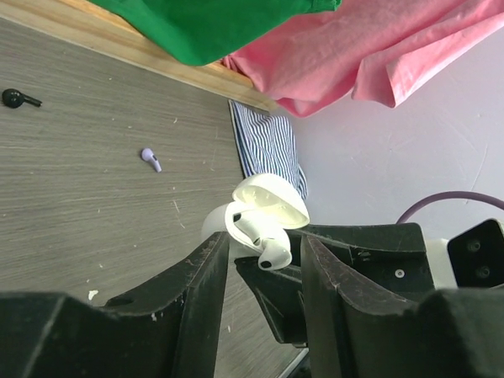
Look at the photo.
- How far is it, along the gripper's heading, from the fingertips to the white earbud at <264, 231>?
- About 0.6cm, forward only.
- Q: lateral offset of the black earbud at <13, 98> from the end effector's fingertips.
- About 22.3cm left, I think.
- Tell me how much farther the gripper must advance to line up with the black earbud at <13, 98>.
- 17.1cm or so.
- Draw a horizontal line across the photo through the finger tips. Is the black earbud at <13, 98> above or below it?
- The black earbud at <13, 98> appears above the finger tips in the photo.
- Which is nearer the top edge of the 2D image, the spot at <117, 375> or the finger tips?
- The finger tips are closer to the top edge than the spot at <117, 375>.
